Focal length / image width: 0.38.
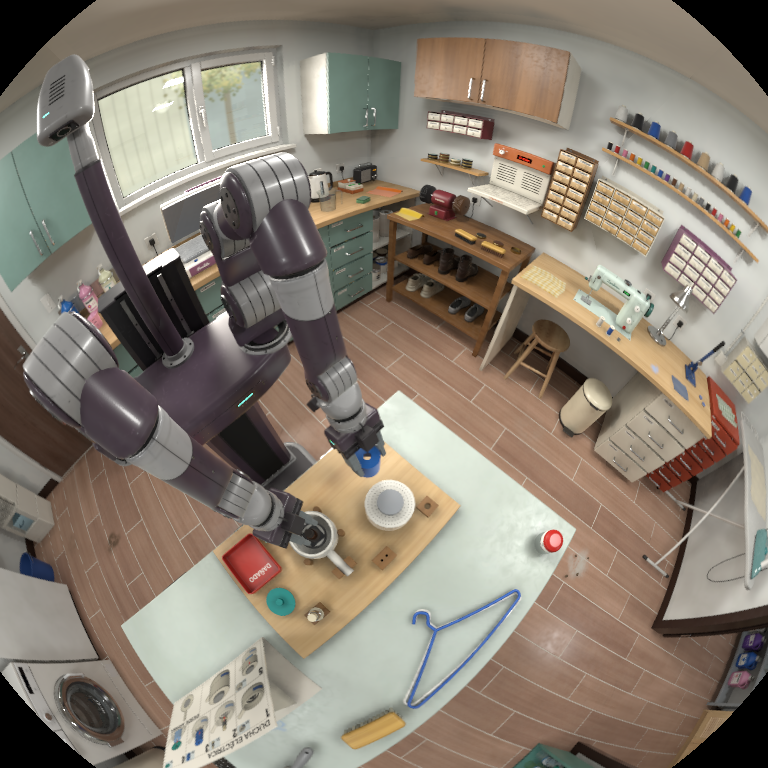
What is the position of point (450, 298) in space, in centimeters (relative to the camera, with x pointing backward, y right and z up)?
(-229.7, 55.4, 71.2)

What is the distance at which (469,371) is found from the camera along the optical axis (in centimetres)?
205.1

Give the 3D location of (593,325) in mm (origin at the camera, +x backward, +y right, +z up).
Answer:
(-1212, 1092, 305)

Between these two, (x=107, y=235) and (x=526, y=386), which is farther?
(x=526, y=386)

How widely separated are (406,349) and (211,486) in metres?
1.940

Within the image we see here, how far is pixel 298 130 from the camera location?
1.455 meters

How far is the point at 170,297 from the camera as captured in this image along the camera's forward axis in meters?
0.493

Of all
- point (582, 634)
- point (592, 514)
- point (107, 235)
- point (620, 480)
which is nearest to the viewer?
point (107, 235)

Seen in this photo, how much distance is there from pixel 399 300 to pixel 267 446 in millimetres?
1814

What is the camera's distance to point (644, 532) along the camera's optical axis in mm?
1270

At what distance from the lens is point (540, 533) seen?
2.043 feet

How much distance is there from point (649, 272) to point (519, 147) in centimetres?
112.8

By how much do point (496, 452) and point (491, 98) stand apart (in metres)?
2.105

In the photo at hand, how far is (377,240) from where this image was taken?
220.2cm

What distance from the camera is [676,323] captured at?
1138 millimetres

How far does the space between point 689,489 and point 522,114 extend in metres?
3.133

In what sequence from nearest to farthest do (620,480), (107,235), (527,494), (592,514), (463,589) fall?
(107,235) → (463,589) → (527,494) → (592,514) → (620,480)

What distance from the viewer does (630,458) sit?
4.551ft

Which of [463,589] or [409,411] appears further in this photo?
[409,411]

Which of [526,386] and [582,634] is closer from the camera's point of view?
[582,634]

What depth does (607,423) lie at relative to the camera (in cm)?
164.7

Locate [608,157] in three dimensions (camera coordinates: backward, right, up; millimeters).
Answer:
(-913, 1270, 1282)

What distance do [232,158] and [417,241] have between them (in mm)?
1712
